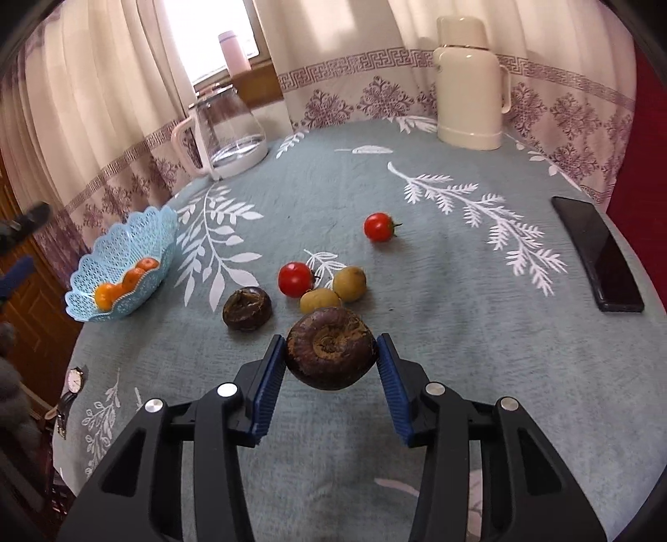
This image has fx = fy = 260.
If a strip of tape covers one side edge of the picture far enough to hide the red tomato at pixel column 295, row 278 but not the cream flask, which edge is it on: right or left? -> left
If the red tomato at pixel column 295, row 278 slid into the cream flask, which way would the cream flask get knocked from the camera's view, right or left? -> right
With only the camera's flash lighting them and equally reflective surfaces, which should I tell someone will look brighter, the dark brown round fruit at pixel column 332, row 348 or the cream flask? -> the dark brown round fruit
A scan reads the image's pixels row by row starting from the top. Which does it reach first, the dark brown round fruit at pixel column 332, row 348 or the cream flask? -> the cream flask
